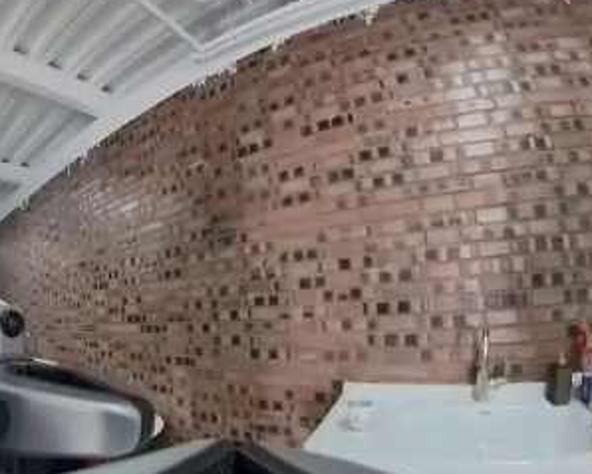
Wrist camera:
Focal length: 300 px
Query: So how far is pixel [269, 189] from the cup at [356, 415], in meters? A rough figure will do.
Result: ~1.0 m
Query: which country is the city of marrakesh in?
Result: marrakesh is in morocco.
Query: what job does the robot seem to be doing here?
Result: it's not clear from this one view, but it may be something around the sink, like dealing with the small cup.
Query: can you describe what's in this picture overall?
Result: a big brick wall with scattered dark bricks fills most of the view, under a white corrugated ceiling. at the lower right there's a white sink with a faucet, a small cup and some bottles. parts of what looks like grey and black robot equipment show along the bottom and left.
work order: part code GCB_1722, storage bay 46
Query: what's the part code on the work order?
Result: it's GCB_1722
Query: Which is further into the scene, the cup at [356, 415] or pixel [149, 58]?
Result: pixel [149, 58]
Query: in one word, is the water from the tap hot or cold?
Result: unknown
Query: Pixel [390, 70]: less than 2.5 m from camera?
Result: yes
